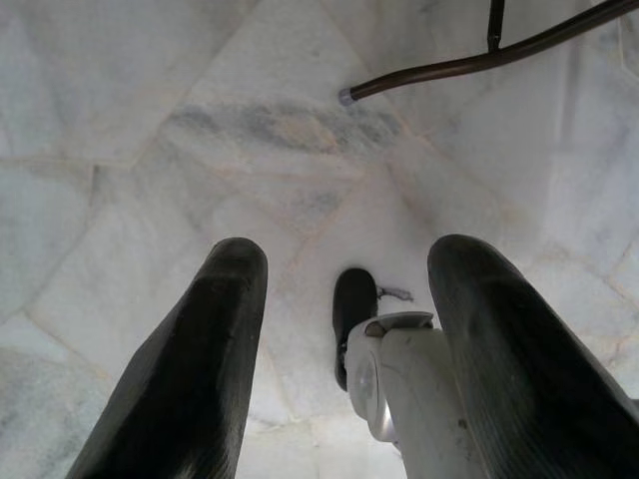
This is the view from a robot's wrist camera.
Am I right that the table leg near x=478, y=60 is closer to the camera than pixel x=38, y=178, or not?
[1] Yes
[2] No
[1]
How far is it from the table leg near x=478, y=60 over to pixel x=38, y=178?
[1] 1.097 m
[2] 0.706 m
[2]
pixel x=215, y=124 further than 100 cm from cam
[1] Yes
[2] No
[2]
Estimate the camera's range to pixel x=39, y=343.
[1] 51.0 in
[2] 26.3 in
[2]
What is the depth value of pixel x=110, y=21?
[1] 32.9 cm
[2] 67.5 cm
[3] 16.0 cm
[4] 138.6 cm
[2]
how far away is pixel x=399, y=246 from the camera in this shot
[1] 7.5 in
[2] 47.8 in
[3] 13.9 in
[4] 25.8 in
[4]
